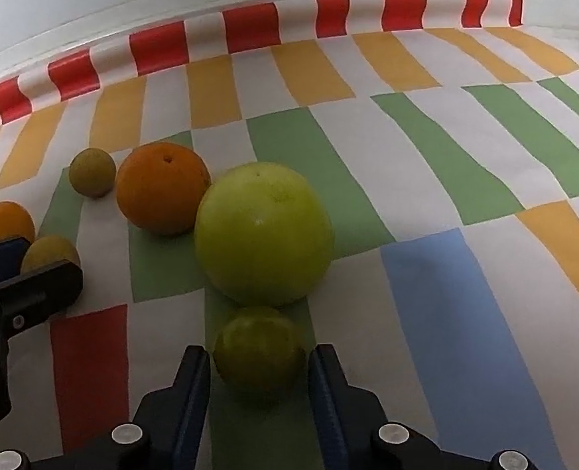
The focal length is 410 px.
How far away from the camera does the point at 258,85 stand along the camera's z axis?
0.868 ft

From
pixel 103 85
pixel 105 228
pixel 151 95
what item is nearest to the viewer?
pixel 105 228

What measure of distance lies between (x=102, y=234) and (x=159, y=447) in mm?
135

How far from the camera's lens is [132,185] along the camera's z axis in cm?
15.9

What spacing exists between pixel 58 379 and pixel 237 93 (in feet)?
0.673

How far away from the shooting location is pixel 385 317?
140 mm

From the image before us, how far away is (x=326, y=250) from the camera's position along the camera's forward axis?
13.5cm

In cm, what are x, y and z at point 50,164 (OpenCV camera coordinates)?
(-15.4, -4.7, 23.0)

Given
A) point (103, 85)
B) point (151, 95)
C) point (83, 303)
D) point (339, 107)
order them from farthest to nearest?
1. point (103, 85)
2. point (151, 95)
3. point (339, 107)
4. point (83, 303)

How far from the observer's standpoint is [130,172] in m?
0.161

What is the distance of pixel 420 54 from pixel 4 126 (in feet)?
1.152

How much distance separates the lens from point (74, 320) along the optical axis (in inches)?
5.84

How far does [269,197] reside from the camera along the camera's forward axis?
127 millimetres

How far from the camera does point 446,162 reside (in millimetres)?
196

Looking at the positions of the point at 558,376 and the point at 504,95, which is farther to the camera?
the point at 504,95

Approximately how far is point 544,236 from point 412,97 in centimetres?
12.7

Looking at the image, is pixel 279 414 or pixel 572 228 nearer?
pixel 279 414

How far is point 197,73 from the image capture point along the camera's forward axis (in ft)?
0.954

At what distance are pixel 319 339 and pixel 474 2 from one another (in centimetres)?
35.3

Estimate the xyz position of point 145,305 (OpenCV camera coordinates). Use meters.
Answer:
(-0.056, 0.028, 0.152)

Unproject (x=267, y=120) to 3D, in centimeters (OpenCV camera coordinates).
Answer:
(-1.2, -6.7, 23.2)

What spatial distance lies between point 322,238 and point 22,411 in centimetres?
13.0

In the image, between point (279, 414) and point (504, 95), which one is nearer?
point (279, 414)
